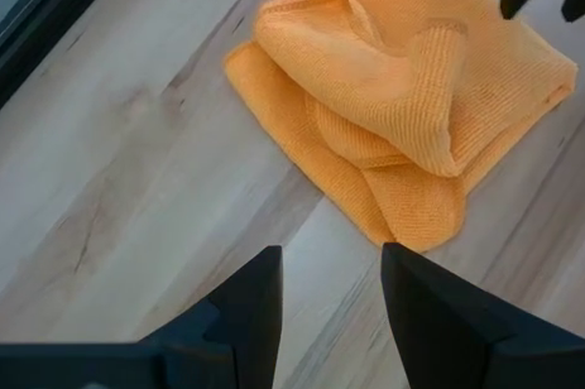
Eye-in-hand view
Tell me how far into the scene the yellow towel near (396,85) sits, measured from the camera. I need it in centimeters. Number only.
20.2
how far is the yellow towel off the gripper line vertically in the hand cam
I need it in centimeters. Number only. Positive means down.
-3.6
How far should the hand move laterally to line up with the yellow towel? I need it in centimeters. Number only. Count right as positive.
4.1
